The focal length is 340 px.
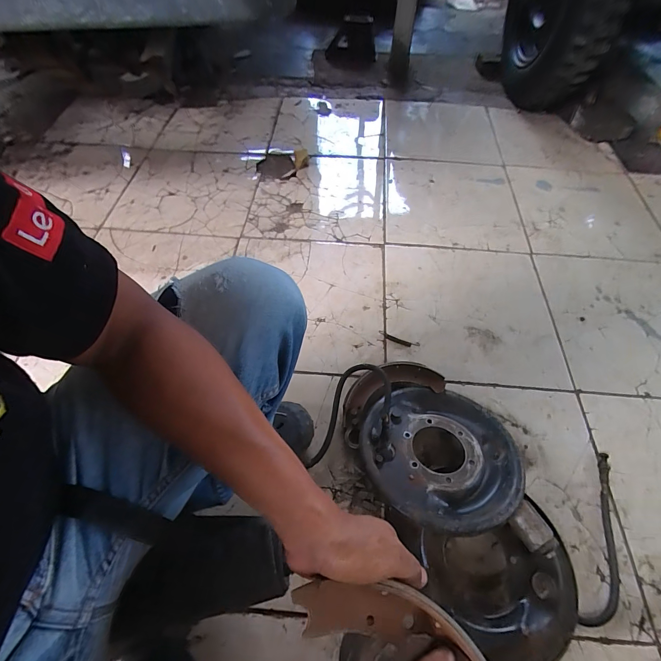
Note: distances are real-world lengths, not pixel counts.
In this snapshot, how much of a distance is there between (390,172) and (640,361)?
32.83 inches

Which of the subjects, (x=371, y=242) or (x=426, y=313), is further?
(x=371, y=242)

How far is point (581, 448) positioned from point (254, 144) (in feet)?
4.075

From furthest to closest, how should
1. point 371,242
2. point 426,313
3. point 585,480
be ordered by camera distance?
point 371,242, point 426,313, point 585,480

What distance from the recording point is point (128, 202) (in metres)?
0.975

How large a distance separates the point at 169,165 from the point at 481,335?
107.5 cm

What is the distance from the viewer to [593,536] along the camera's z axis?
0.582m

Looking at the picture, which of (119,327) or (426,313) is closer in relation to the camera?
(119,327)

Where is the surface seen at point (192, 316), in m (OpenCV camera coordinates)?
(-0.128, -0.013, 0.315)

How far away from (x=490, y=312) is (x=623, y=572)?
518 mm

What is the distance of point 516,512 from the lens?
0.529 m

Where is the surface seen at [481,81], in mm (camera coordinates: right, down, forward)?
(550, -907, 1239)

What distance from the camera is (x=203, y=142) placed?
1158 millimetres

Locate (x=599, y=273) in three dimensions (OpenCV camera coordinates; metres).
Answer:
(0.691, -0.147, 0.873)

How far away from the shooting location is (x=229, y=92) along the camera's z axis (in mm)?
1242

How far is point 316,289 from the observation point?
2.846ft

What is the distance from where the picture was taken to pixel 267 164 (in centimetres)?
118.2

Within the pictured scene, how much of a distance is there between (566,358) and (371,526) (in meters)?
0.690

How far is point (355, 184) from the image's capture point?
3.554 feet

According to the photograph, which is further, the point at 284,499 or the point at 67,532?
the point at 67,532

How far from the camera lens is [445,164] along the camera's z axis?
110.9 cm

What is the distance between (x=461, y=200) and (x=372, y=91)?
0.527 m

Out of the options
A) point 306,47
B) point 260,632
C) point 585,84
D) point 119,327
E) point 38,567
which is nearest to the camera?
point 119,327
